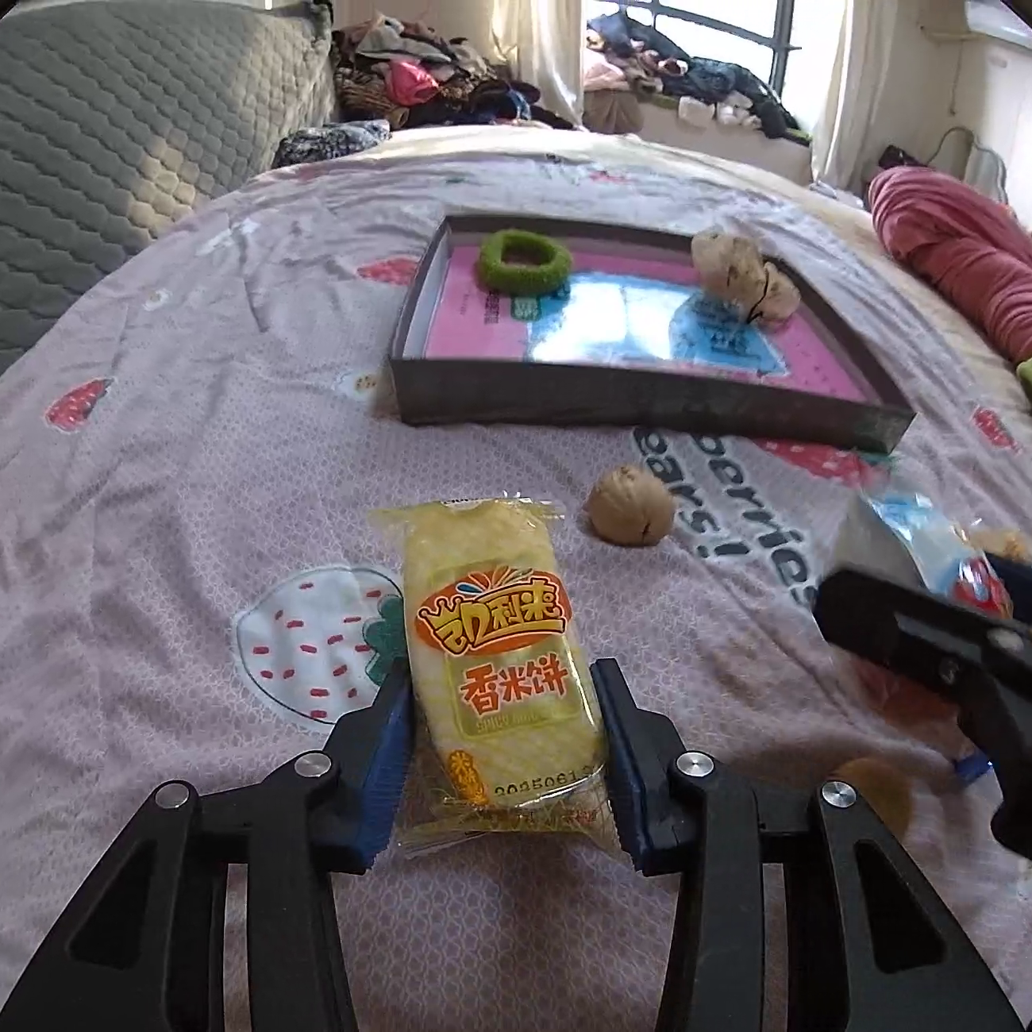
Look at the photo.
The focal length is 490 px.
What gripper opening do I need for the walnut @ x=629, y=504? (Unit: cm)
Approx. 3.4 cm
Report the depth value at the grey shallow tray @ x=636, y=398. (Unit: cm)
Approx. 22.1 cm
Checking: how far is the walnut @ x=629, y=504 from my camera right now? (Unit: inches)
Approx. 6.8 in
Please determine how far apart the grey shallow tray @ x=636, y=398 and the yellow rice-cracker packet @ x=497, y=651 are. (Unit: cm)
Approx. 16.0 cm
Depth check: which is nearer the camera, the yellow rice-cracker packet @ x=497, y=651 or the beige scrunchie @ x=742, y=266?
The yellow rice-cracker packet
